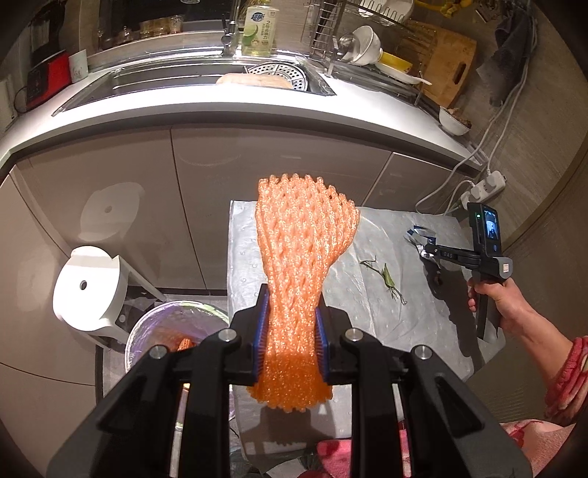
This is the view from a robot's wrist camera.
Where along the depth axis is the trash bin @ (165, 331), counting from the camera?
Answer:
Roughly 42.5 cm from the viewpoint.
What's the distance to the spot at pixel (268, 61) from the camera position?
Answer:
The spot at pixel (268, 61) sits about 60.4 cm away.
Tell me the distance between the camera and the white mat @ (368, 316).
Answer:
30.6 cm, roughly.
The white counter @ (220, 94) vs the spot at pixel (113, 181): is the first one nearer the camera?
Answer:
Yes
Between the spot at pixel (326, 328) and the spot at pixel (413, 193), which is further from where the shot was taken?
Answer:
The spot at pixel (413, 193), I'd say.
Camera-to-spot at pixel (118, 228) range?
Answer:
Somewhere near 51.1 cm.
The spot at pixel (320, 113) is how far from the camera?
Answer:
34.4 cm or so.
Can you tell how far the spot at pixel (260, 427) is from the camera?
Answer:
19.5 cm or so.
